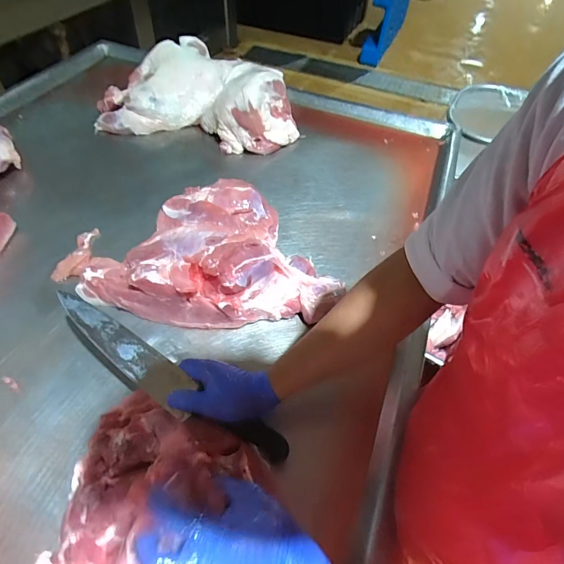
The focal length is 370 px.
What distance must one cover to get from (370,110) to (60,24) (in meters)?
1.953

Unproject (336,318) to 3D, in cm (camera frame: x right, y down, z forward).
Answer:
(6.4, 4.3, 43.3)

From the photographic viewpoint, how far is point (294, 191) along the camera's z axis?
80.3cm

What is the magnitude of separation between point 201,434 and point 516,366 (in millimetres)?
351

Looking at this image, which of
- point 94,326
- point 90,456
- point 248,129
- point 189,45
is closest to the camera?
point 90,456

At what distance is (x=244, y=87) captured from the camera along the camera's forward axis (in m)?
0.841

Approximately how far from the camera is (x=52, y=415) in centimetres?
50.3

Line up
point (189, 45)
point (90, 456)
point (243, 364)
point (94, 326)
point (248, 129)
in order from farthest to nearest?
1. point (189, 45)
2. point (248, 129)
3. point (243, 364)
4. point (94, 326)
5. point (90, 456)

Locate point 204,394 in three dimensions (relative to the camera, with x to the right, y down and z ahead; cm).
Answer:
(-9.4, 13.7, 44.8)

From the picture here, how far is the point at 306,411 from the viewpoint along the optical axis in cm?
52.3

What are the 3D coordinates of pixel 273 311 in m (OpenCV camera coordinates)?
(-0.014, 0.048, 0.591)

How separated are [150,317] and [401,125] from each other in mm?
813

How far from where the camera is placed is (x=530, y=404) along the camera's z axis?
206 mm

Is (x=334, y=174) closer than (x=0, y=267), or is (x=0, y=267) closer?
(x=0, y=267)

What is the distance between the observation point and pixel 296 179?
82.8 centimetres

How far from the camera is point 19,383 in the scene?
52.5 centimetres

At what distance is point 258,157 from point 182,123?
0.739 ft

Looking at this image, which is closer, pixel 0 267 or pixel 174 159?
pixel 0 267

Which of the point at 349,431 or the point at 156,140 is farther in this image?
the point at 156,140

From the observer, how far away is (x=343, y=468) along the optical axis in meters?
0.506

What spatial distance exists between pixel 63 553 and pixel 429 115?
2.872m

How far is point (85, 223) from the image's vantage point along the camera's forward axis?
69.5cm

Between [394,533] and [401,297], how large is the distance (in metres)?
0.271
